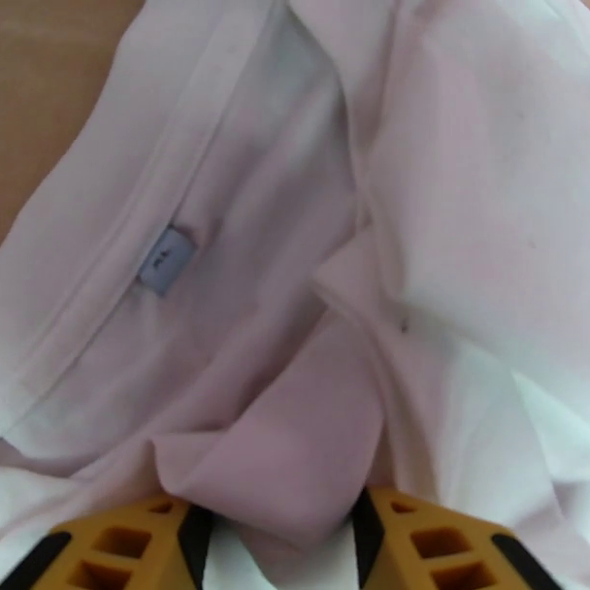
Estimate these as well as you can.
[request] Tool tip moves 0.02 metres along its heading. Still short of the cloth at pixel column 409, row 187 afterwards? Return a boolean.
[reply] True
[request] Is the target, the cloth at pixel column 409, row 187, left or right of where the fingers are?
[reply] Right
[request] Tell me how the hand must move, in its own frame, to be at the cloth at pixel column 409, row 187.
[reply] 0.028 metres to the right, 0.068 metres up, 0.030 metres forward
